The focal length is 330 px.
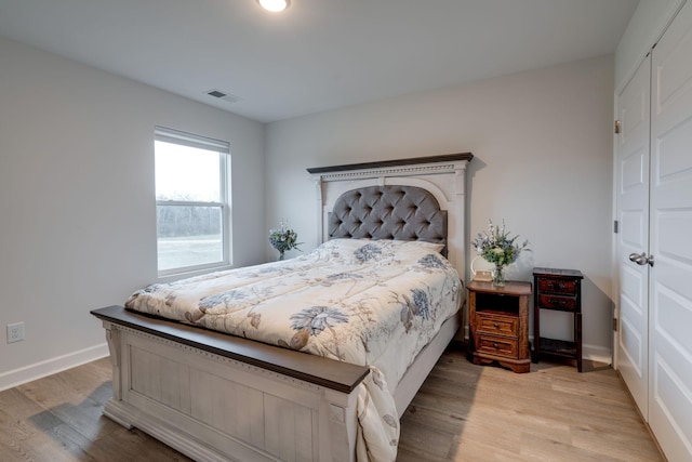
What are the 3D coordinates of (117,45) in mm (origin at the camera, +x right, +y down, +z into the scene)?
(-1678, -1356, 2436)

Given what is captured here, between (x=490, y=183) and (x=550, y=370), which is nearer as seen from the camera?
(x=550, y=370)

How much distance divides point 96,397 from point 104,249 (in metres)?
1.25

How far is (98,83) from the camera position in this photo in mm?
2812

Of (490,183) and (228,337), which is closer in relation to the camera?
(228,337)

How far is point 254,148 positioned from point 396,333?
11.1 ft

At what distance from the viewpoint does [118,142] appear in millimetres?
2943

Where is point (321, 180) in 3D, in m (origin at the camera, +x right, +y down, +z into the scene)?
(-0.28, -0.59, 3.83)

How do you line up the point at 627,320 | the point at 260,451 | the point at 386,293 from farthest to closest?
1. the point at 627,320
2. the point at 386,293
3. the point at 260,451

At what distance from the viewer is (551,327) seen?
111 inches

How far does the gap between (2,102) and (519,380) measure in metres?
4.13

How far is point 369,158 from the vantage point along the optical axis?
3631 millimetres

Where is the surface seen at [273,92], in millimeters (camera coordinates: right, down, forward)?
(-729, -1383, 3318)

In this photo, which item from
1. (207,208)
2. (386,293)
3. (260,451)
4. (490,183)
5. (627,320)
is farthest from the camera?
(207,208)

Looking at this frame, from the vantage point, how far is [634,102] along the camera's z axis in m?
2.07

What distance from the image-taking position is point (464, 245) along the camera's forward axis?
3057 mm

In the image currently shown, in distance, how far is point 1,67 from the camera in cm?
231

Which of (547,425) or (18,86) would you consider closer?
(547,425)

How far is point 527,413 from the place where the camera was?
1.96 metres

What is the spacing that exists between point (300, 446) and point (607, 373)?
2.41m

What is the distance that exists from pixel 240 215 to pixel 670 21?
3.86 meters

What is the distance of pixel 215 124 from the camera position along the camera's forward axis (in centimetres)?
376

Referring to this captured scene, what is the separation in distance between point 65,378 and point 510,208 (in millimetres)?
3812
